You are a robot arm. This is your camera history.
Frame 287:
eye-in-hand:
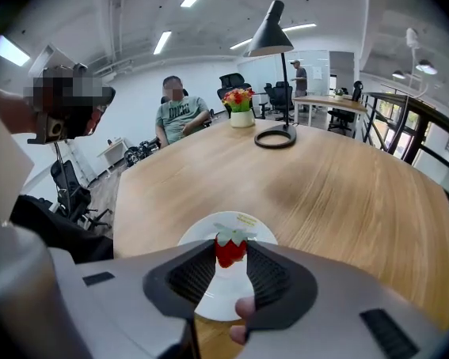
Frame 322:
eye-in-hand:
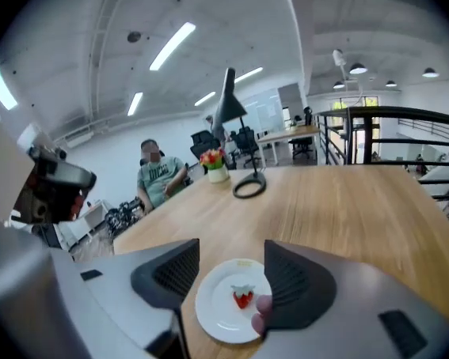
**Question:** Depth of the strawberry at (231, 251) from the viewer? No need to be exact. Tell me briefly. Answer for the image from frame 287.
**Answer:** Estimated at 0.10 m.

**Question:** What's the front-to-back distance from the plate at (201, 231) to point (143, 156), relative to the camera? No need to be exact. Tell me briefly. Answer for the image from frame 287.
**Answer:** Close to 2.84 m.

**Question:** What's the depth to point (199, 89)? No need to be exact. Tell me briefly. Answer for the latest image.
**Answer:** About 4.81 m from the camera.

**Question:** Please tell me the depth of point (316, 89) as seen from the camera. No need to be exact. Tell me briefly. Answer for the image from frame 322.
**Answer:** Maybe 3.75 m.

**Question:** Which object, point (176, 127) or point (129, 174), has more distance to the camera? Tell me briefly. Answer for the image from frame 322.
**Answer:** Point (176, 127), it's more distant.

